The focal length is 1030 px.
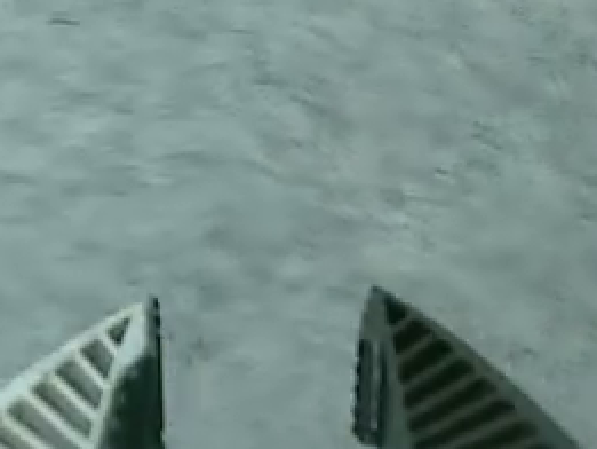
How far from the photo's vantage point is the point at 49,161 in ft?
0.821

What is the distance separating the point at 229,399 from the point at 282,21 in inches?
5.02

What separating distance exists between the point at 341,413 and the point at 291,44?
117 mm

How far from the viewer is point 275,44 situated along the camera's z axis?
297mm

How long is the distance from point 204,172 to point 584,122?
0.401ft

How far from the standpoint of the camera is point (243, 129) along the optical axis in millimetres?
274

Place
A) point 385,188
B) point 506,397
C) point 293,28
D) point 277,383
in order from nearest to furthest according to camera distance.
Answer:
point 506,397 < point 277,383 < point 385,188 < point 293,28

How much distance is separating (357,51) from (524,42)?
0.059 meters

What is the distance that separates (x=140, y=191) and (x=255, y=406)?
0.202ft

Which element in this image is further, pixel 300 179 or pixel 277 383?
pixel 300 179

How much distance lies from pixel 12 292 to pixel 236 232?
56 millimetres

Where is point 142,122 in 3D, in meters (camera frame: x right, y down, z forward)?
(-0.041, -0.026, 0.266)

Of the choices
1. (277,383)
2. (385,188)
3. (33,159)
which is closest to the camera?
(277,383)

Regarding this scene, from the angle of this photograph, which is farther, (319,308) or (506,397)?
(319,308)

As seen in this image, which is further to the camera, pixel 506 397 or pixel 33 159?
pixel 33 159

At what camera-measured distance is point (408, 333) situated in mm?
129

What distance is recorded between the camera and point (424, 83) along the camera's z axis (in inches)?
11.99

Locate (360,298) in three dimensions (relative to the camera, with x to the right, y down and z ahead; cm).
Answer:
(1.5, 1.8, 24.9)

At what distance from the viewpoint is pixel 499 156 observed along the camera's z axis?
0.293m

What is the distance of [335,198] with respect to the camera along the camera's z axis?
0.267 meters

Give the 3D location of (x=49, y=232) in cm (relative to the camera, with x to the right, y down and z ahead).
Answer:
(-5.8, 0.2, 23.7)

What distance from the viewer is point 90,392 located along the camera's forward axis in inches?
4.49

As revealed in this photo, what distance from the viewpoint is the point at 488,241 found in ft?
0.893
